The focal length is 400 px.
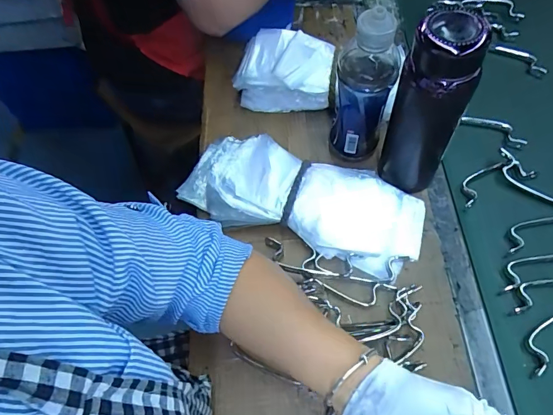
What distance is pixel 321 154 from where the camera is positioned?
0.600 metres

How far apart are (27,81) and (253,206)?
1.151 metres

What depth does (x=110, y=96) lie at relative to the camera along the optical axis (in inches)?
35.26

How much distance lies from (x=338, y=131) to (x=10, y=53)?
117.4cm

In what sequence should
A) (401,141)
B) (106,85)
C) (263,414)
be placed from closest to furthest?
(263,414)
(401,141)
(106,85)

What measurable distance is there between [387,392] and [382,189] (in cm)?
25.5

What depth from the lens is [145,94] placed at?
816 millimetres

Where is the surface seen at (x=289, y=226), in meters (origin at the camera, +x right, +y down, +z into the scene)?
(0.017, 0.024, 0.511)

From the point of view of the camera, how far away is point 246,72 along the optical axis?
1.994 feet

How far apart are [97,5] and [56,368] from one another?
1.889 feet

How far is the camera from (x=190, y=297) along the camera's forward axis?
37.3cm

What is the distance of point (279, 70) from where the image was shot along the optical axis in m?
0.565

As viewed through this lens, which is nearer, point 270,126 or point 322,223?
point 322,223

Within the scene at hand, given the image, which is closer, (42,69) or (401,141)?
(401,141)

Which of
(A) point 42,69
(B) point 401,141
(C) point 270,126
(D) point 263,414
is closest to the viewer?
(D) point 263,414

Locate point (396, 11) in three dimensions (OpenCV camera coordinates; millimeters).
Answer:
(234, -380, 767)

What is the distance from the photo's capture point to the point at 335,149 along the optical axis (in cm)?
57.4

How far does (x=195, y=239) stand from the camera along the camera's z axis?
1.224ft

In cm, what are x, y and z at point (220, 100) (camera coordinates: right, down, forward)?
(-9.0, -17.5, 66.9)

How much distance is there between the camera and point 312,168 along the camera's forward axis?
1.752ft

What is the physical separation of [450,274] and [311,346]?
0.748 ft

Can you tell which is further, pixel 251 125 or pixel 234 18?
pixel 251 125

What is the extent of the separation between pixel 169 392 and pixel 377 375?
16.2 cm
